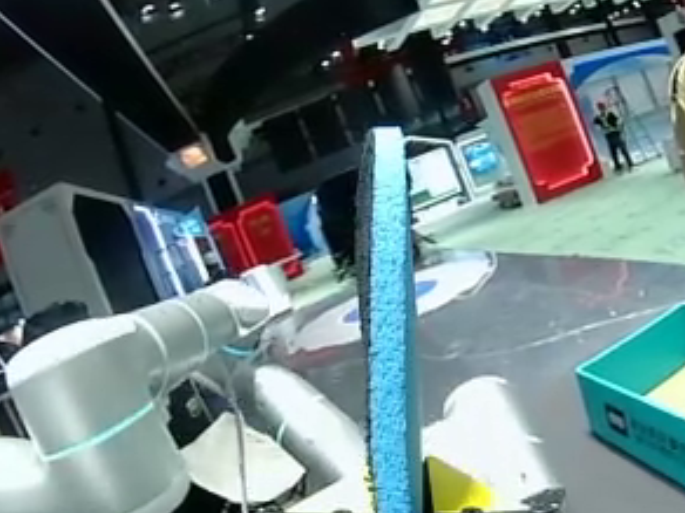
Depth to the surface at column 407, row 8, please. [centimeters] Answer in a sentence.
The surface at column 407, row 8 sits about 725 cm away.
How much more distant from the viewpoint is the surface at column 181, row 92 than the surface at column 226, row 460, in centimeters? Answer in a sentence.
The gap is 592 cm.
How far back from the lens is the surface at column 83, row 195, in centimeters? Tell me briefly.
539 cm or so.
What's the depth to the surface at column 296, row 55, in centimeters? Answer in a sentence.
It's roughly 768 cm from the lens.
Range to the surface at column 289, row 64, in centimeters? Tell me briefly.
Roughly 777 cm from the viewpoint.
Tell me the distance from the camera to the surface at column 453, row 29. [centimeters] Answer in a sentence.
It's about 812 cm away.
